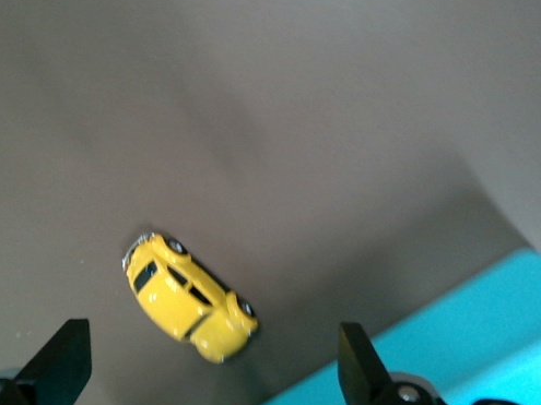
Query: How far is the car at (188, 298) displaced sideways from the gripper fingers (mm)?
Result: Should be 28 millimeters left.
Query: What forward advance puts the fingertips level with the car at (188, 298) (mm)?
Result: 123 millimeters ahead.
